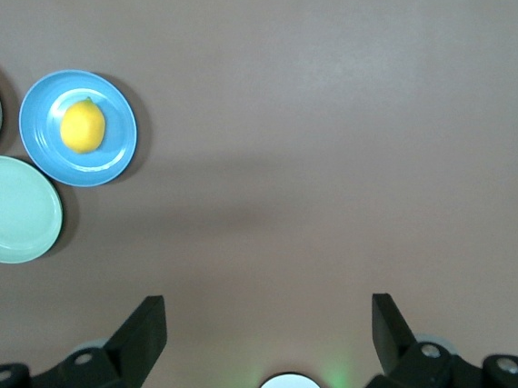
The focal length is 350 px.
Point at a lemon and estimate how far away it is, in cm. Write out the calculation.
Pixel: (84, 120)
Endpoints: (72, 106), (94, 150)
Size in pixels = √((94 − 72)² + (150 − 106)²) = 49 px
Real size ≈ 7.8 cm
Distance from the camera = focal length × real size ÷ size in pixels = 350 × 7.8 ÷ 49 = 55.7 cm
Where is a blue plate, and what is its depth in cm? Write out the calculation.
Pixel: (59, 90)
Endpoints: (34, 84), (121, 172)
Size in pixels = √((121 − 34)² + (172 − 84)²) = 124 px
Real size ≈ 19.9 cm
Distance from the camera = focal length × real size ÷ size in pixels = 350 × 19.9 ÷ 124 = 56.2 cm
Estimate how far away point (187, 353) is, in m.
0.704
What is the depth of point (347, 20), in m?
0.585
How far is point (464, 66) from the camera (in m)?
0.599
